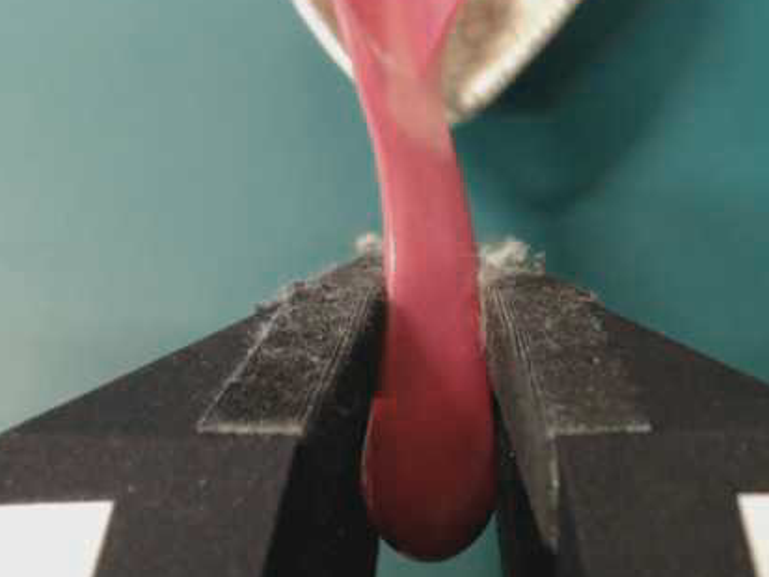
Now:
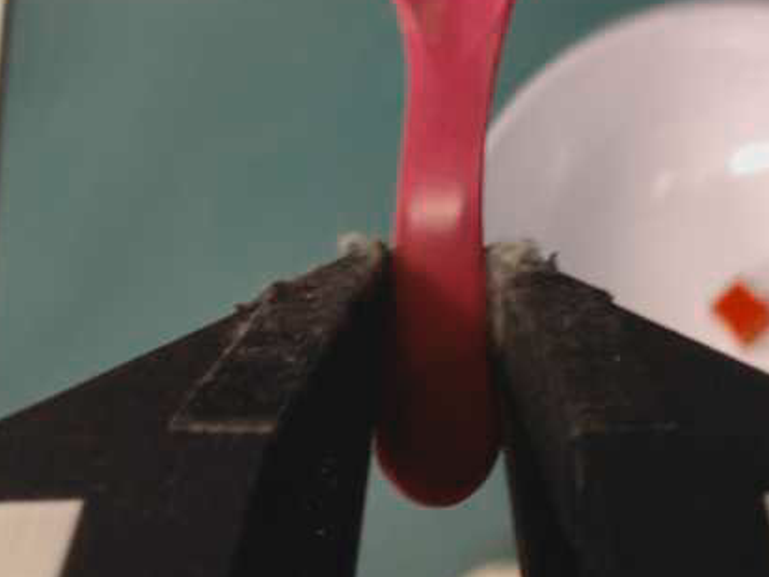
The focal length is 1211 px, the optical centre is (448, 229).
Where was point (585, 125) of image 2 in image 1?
out of view
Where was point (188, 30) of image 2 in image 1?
out of view
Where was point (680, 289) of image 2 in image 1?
out of view
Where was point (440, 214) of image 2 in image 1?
moved
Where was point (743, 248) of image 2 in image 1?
out of view
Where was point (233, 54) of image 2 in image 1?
out of view
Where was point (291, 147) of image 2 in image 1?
out of view
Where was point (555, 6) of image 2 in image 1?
out of view
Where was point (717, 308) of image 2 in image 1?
out of view
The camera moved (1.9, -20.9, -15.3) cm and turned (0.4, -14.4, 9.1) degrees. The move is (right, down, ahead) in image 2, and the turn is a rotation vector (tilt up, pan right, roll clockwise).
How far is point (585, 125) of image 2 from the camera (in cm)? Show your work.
Same point in image 1: out of view, so can't triangulate
Estimated depth ~ 40.7 cm
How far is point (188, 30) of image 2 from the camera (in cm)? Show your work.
Same point in image 1: out of view, so can't triangulate
Estimated depth ~ 57.2 cm
